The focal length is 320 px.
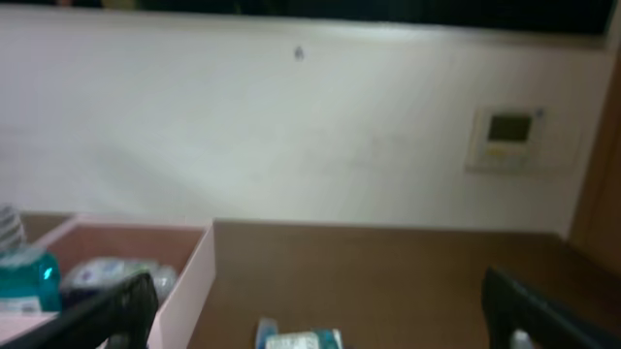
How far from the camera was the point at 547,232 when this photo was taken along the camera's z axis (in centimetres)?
68.3

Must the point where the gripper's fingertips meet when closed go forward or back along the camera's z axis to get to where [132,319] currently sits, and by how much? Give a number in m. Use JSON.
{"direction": "back", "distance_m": 0.019}

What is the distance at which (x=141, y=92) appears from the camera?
0.575 m

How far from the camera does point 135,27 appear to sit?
54.2 centimetres

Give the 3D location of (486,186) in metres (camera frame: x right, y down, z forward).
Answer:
(0.369, 0.027, 0.647)

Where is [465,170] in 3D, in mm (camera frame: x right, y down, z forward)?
(319, -7, 635)

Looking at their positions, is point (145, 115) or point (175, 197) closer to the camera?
point (145, 115)

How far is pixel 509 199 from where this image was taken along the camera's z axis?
65.8cm

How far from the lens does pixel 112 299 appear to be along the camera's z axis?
2.87 inches

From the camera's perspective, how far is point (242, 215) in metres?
0.655

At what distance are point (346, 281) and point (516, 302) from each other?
0.431 meters

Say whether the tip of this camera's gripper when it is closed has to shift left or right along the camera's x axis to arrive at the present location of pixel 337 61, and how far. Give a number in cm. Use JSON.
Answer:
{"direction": "right", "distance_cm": 5.3}

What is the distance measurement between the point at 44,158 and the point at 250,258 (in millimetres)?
459

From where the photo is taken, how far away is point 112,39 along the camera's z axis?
0.546 m

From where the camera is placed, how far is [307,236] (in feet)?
2.021

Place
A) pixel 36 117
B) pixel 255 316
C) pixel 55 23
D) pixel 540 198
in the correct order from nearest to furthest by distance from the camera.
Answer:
pixel 255 316 → pixel 55 23 → pixel 36 117 → pixel 540 198

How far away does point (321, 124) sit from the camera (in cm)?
60.0

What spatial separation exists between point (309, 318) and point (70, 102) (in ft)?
1.874

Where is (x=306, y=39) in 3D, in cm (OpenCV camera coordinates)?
(-0.3, -23.7, 55.4)

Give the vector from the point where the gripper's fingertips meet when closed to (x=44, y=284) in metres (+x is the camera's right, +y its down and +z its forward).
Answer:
(-0.243, 0.068, 0.192)

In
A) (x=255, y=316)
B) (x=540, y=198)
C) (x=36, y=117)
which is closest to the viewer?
(x=255, y=316)

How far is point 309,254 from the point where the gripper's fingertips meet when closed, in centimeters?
46.8

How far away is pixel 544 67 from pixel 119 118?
79.9 centimetres

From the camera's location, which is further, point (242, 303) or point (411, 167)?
point (411, 167)

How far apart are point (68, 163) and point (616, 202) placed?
1.053 m

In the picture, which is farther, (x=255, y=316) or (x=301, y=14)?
(x=301, y=14)

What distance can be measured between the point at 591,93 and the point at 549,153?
0.129m
